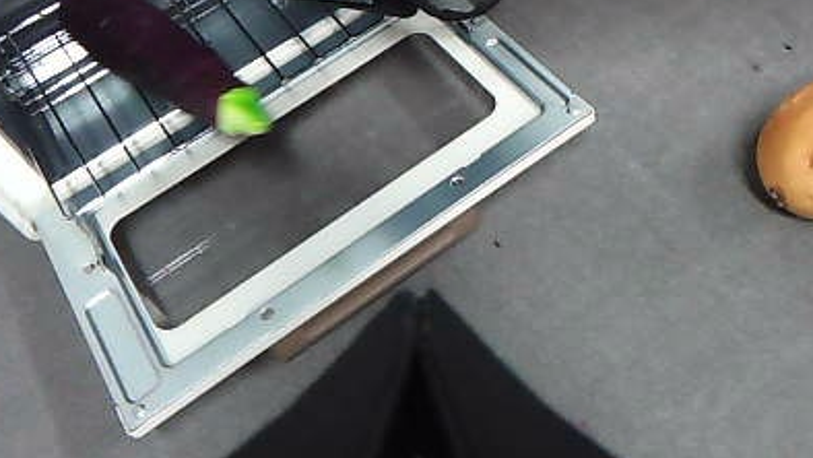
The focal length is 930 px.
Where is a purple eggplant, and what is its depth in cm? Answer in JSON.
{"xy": [145, 46], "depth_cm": 53.4}
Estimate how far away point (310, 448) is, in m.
0.09
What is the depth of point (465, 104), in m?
0.59
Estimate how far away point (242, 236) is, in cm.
56.6
